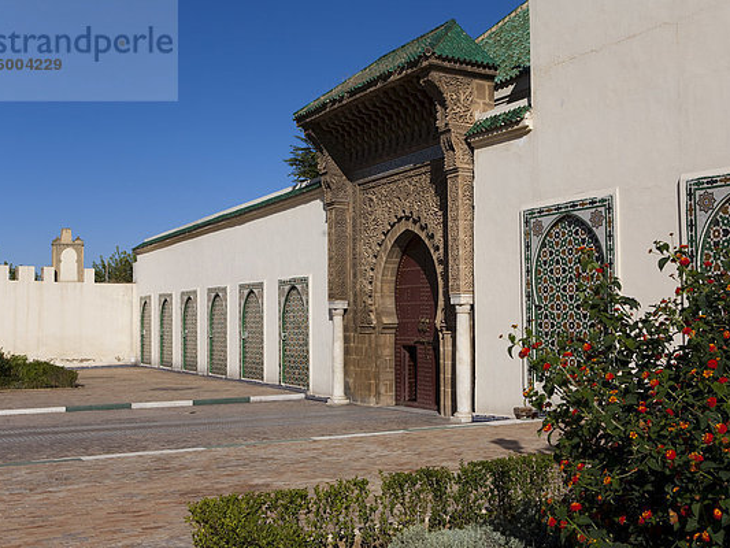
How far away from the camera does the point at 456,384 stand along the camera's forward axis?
11553 millimetres

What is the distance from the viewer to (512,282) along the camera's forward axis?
1081 cm

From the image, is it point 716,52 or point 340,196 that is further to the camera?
point 340,196

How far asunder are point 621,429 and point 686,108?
6.31 meters

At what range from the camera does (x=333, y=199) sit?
14773 millimetres

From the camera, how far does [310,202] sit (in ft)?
53.0

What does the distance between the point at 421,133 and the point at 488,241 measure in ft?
7.94

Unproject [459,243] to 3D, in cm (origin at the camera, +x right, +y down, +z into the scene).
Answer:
(133, -43, 1151)

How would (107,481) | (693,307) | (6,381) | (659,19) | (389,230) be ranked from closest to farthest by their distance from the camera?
(693,307)
(107,481)
(659,19)
(389,230)
(6,381)

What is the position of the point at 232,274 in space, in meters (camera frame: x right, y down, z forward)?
(-3.28, 0.02, 20.29)

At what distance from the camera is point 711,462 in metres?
2.91

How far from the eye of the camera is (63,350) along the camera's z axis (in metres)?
27.2

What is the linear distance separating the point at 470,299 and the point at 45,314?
1962 centimetres

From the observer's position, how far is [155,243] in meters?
26.7

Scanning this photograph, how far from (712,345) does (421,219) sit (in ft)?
31.7

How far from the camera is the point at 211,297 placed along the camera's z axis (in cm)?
2145

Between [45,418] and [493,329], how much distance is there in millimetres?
7313

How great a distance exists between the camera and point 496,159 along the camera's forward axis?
36.4ft

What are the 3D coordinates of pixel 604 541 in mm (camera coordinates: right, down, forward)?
(975, 1089, 3308)

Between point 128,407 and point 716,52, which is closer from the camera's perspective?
point 716,52

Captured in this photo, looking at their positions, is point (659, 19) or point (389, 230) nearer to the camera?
point (659, 19)

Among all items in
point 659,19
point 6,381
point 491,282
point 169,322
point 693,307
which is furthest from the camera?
point 169,322

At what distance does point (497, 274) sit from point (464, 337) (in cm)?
105
